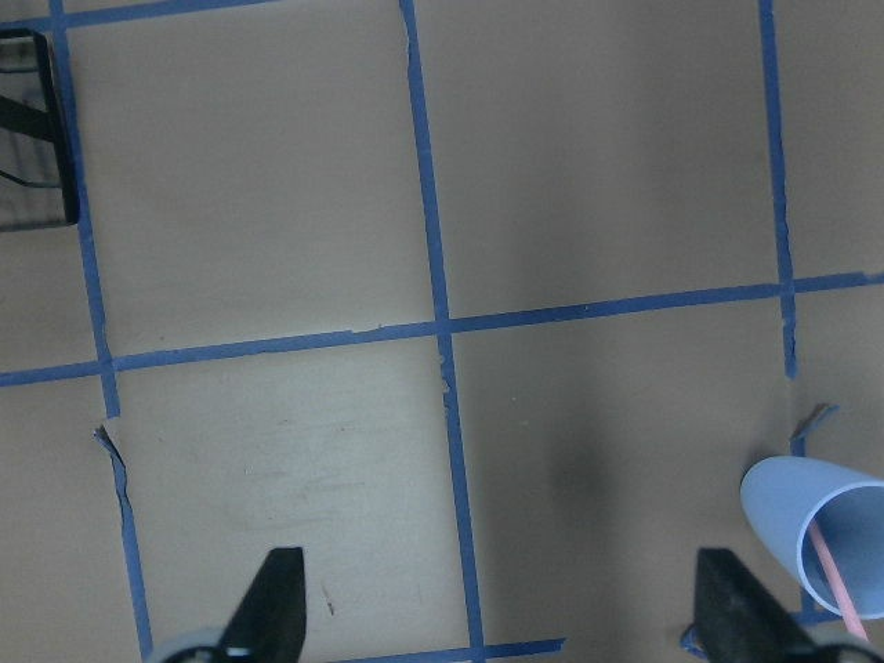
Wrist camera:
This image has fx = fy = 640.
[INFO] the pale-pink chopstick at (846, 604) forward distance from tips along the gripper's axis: 18.5 cm
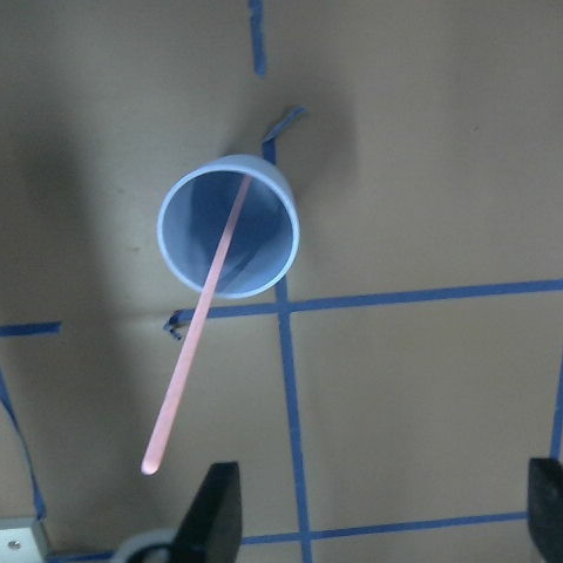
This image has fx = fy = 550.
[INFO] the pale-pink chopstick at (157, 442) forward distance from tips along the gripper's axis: 7.1 cm
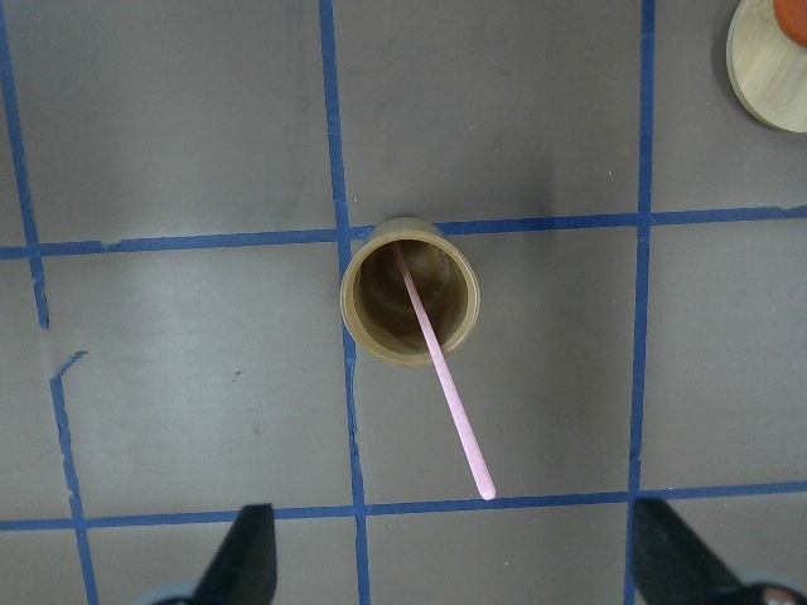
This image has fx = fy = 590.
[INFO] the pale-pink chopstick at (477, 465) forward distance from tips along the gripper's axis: 10.4 cm
